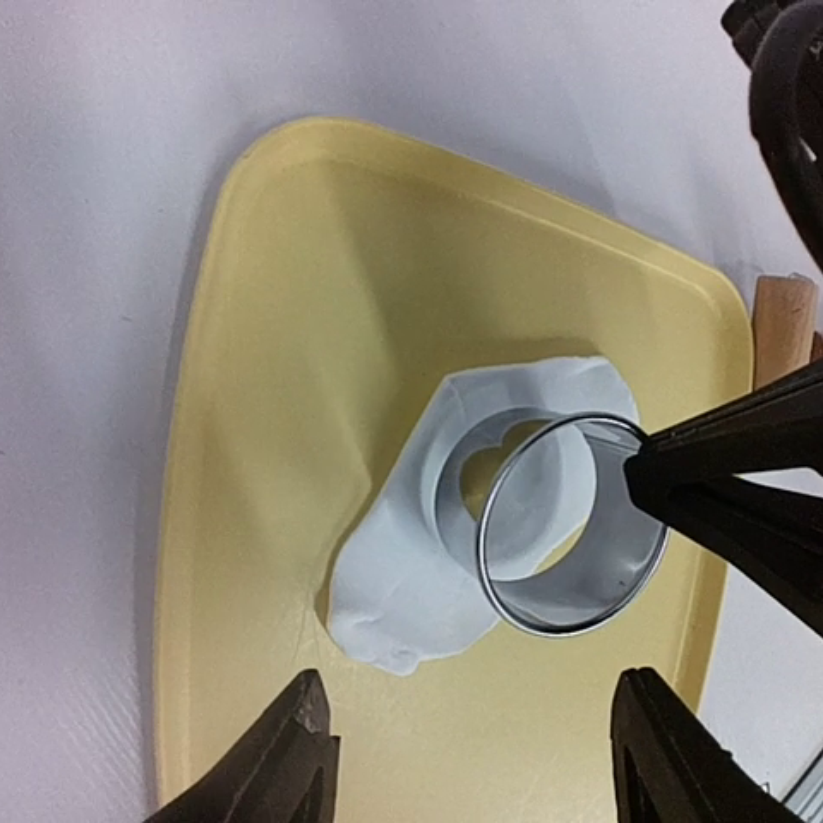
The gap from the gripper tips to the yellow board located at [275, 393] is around 10 centimeters.
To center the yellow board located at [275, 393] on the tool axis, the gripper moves 6 centimeters to the left and 2 centimeters up.
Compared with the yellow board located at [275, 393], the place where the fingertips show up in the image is lower.
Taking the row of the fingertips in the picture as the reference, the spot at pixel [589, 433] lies above it.
